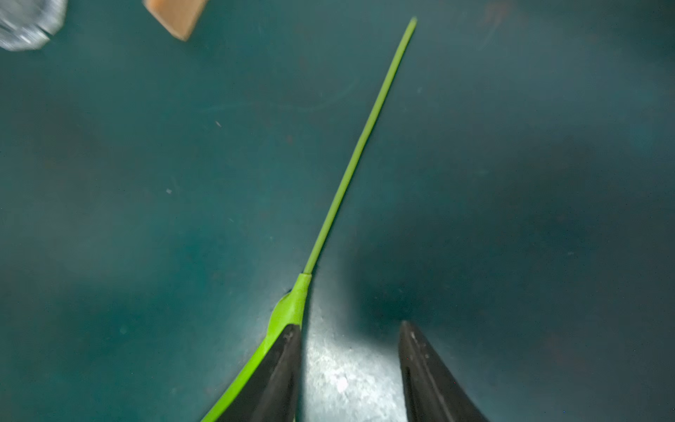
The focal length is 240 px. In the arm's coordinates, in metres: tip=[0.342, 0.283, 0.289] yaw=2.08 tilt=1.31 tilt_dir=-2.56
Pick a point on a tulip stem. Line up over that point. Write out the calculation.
Tulip stem: at (359, 146)
Going straight down, the gripper lands at: (377, 380)
Gap right in the image ≈ 0.011 m, ignoring height (the point only appears left of the landing spot because of the viewpoint)
Gap up in the image ≈ 0.094 m
Image right, in the arm's axes = (cos(yaw), sin(yaw)) = (cos(2.08), sin(2.08)) = (-0.487, 0.873)
Image up, in the arm's axes = (-sin(yaw), cos(yaw)) = (-0.873, -0.487)
Move = gap right · image right + gap up · image up = 0.011 · (-0.487, 0.873) + 0.094 · (-0.873, -0.487) = (-0.087, -0.036) m
Target = tip + move = (0.342, 0.283) + (-0.087, -0.036) = (0.255, 0.247) m
Length of the move = √((-0.087)² + (-0.036)²) = 0.094 m
Already lined up (within 0.02 m)? 0.094 ≥ 0.02, so no
